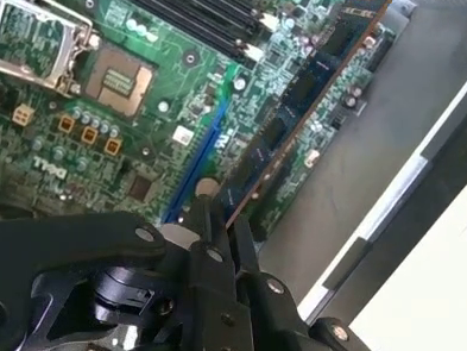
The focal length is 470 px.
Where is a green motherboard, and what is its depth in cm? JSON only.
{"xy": [111, 146], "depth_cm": 35.3}
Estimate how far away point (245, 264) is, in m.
0.13
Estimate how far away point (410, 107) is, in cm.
27.2
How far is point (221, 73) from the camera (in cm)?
33.1
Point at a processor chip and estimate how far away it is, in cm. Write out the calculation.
Location: (121, 77)
Edge pixels: (93, 68), (145, 94)
Span in the image = √((145 − 93)² + (94 − 68)²) = 58 px
Actual span ≈ 4.0 cm
Depth = focal length × actual span / span in the image = 470 × 4.0 / 58 = 32.4 cm
